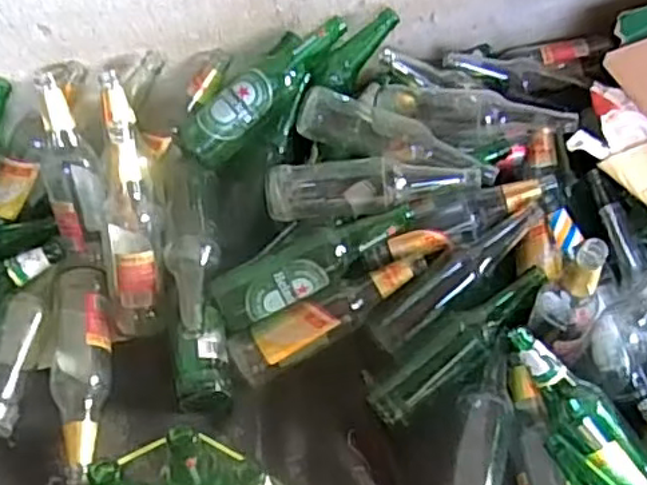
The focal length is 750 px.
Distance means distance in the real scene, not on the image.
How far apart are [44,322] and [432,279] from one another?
0.478m

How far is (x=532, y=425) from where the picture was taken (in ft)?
2.800

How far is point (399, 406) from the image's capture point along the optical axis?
854mm

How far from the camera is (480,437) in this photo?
0.856 meters

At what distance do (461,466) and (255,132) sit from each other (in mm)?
483

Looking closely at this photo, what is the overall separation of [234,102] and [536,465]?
56.2 cm

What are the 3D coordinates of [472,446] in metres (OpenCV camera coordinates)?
(0.172, 0.236, 0.851)

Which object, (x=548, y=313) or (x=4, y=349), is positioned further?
(x=4, y=349)

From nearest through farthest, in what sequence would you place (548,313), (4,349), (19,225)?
(548,313) → (4,349) → (19,225)

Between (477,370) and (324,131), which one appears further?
(324,131)

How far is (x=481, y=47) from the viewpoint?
1.082 meters

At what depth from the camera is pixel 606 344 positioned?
875 millimetres

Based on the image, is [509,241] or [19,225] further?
[19,225]

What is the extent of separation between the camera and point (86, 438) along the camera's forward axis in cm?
86.4

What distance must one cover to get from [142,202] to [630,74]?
61.8cm

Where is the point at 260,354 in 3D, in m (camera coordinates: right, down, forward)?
(-0.076, 0.135, 0.900)

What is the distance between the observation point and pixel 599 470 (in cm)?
78.4

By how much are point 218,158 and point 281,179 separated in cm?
10.1

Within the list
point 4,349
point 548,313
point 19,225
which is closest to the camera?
point 548,313

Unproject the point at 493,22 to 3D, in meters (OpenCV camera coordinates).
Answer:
(0.249, -0.322, 1.079)

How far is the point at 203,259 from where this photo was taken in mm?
901

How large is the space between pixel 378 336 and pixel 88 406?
1.144 ft

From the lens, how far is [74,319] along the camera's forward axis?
929 millimetres
